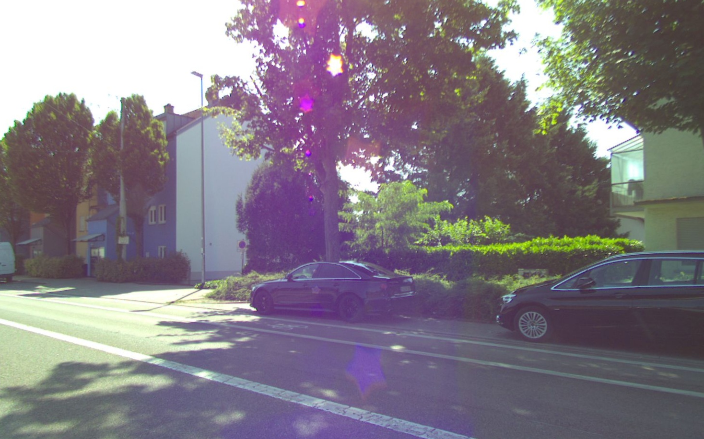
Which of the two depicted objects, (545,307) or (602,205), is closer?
(545,307)

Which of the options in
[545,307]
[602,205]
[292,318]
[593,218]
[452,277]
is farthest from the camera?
[602,205]

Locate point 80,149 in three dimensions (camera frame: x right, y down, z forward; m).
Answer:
(-19.41, -4.93, 32.84)

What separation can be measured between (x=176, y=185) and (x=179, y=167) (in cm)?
116

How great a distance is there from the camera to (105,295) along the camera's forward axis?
68.2ft

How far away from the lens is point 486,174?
3125 centimetres

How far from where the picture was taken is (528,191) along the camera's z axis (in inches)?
1595

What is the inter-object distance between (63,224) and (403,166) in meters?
26.5

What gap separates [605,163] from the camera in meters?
45.1

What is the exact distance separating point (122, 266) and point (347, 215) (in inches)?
581

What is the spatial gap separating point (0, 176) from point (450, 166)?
3713 cm

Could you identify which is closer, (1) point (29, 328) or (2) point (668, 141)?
(1) point (29, 328)

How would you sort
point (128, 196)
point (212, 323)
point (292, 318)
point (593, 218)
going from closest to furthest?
point (212, 323) < point (292, 318) < point (128, 196) < point (593, 218)

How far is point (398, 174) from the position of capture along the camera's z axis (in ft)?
117

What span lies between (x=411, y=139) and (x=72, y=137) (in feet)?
93.3

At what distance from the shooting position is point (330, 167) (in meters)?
16.2

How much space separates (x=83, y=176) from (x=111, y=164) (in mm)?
6559

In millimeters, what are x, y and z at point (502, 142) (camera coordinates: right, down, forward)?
(11166, -5588, 37351)

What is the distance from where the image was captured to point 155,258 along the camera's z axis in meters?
31.0

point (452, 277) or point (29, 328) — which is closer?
point (29, 328)

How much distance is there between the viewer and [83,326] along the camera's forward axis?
10024 millimetres

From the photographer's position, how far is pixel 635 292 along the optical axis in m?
8.00

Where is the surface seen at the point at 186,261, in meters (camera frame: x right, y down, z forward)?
(-10.61, 2.61, 29.69)
